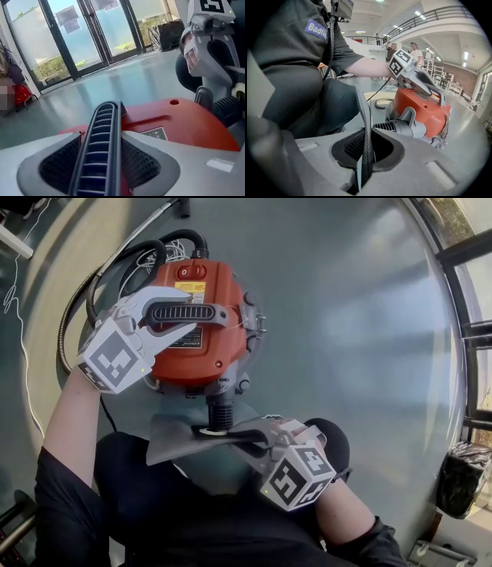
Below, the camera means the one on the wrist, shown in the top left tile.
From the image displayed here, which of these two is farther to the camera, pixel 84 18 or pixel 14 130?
pixel 84 18

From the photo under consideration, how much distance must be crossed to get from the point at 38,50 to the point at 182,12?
9.735ft

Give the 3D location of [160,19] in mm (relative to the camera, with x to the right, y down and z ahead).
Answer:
(920, -1653, 2047)

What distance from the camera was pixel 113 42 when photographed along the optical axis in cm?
204.1

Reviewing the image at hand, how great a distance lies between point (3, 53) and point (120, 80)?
2104 millimetres

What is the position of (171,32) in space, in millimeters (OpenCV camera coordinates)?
(924, -1124, 1751)

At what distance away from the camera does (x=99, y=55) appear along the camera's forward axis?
2.064m

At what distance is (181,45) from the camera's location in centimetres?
25.5

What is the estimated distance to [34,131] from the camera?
91.5 cm

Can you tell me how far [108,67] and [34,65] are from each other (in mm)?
1628

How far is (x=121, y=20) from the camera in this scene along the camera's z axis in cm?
188.2

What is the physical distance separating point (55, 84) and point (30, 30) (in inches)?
51.30

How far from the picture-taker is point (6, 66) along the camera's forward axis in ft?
3.804

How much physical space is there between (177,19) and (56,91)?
2.703 meters

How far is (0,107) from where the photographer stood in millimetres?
1413

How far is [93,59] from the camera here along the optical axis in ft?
6.840

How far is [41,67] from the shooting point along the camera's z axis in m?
1.864

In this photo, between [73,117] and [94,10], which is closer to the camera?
[73,117]

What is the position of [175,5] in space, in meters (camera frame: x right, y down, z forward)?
(1.164, -1.764, 1.699)

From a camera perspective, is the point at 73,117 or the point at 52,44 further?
the point at 52,44

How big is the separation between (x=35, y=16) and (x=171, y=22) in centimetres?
265.5
